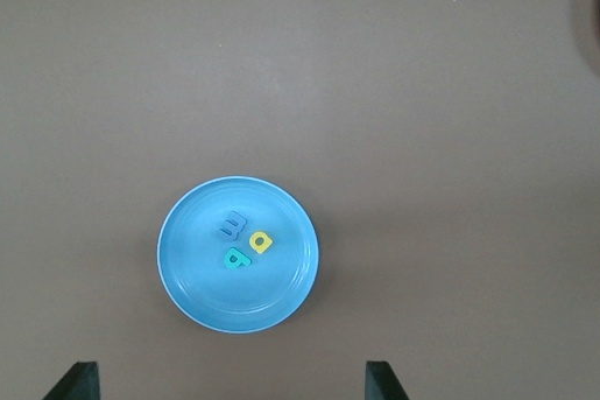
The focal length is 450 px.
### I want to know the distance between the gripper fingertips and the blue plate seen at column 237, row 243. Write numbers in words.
Forty-one centimetres

